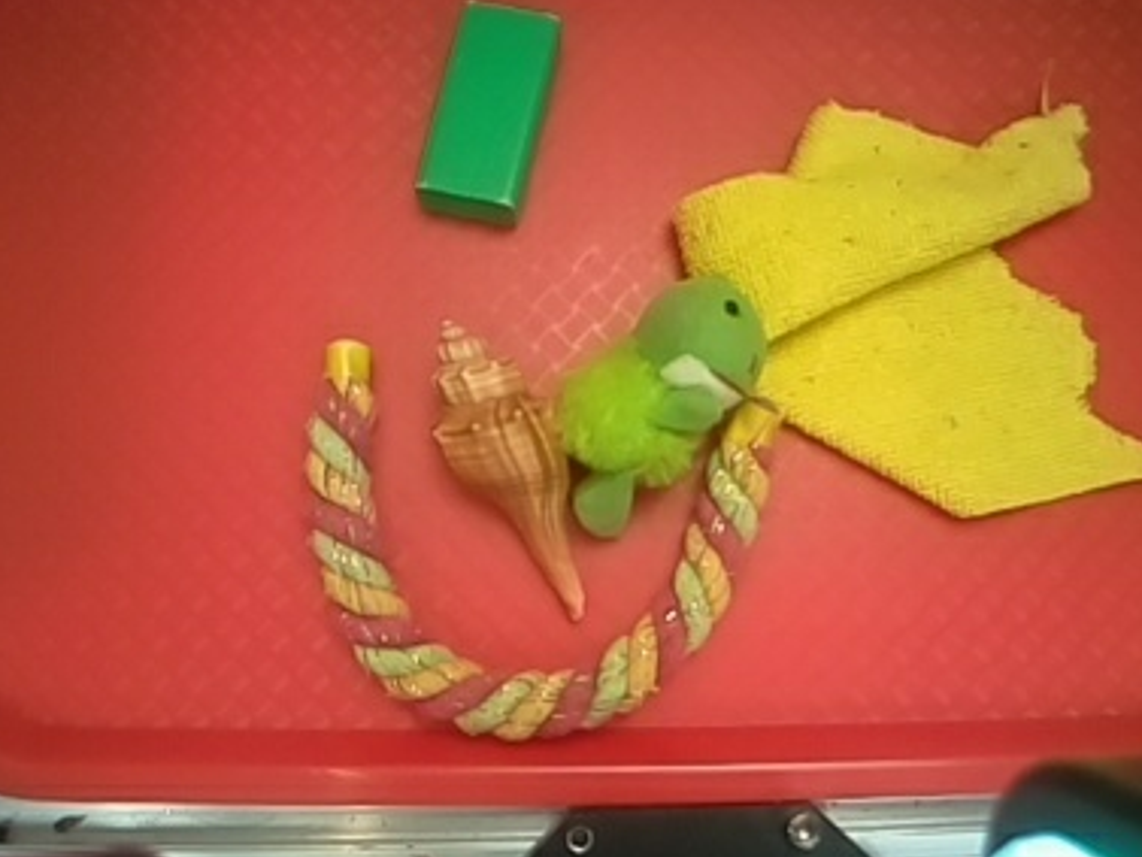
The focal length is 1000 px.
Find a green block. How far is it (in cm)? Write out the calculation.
Location: (489, 107)
Edge pixels: (462, 220), (517, 6)
Size in pixels = sqrt((517 - 462)^2 + (220 - 6)^2) = 221 px
Real size: about 6.8 cm
Distance from the camera = focal length * real size / size in pixels = 1000 * 6.8 / 221 = 30.8 cm
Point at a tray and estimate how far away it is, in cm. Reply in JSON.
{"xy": [122, 313], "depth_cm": 29.3}
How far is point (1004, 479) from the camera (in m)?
0.29
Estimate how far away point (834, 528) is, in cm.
29.0
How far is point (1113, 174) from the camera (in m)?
0.30
